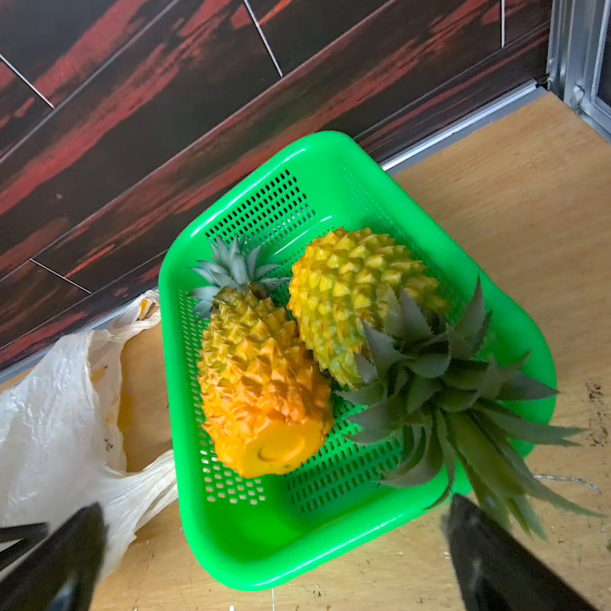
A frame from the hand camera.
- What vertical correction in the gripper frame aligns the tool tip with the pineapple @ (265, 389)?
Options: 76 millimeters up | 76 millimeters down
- 76 millimeters down
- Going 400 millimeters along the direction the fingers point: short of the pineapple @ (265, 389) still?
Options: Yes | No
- No
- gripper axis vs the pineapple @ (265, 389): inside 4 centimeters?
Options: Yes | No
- No
